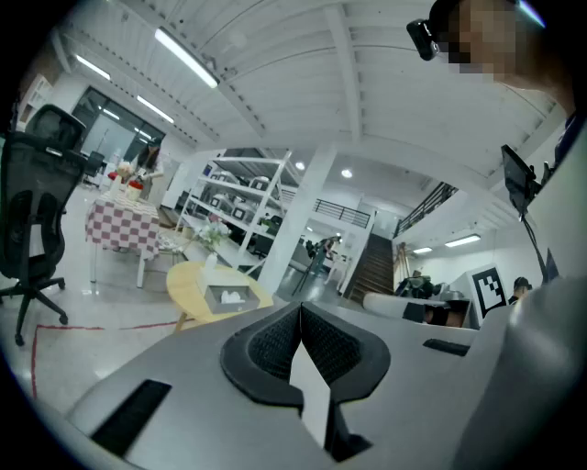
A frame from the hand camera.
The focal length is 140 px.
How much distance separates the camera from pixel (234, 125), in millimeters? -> 2592 millimeters
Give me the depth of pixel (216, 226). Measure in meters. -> 0.727 meters
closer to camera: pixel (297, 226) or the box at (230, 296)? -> the box at (230, 296)
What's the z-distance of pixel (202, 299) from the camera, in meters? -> 0.500 meters
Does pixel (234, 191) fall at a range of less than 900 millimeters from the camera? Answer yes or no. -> no
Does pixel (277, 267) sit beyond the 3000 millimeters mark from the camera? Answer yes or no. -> no
